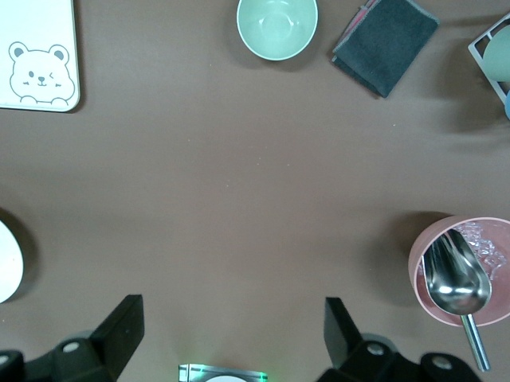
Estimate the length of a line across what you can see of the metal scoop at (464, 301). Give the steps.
True size ≈ 8.1 cm
Edges: (448, 312), (491, 285)
Apparent size = √((491 − 448)² + (312 − 285)²) = 51 px
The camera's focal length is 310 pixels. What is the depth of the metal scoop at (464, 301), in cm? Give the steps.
Distance = focal length × true size / apparent size = 310 × 8.1 / 51 = 49.2 cm
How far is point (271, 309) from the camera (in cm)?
62.7
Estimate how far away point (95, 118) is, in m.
0.552
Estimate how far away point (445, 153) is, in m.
0.540
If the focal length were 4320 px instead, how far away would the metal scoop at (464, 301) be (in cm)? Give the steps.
Distance = focal length × true size / apparent size = 4320 × 8.1 / 51 = 686.1 cm
